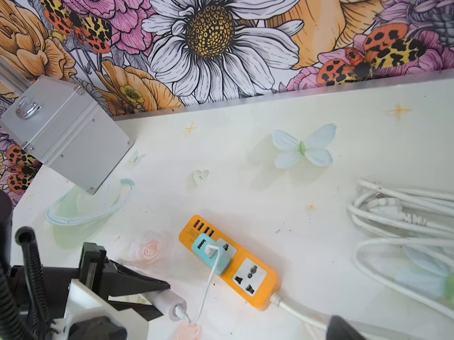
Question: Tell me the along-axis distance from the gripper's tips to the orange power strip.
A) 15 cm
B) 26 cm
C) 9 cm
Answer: A)

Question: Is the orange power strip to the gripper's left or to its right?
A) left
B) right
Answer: B)

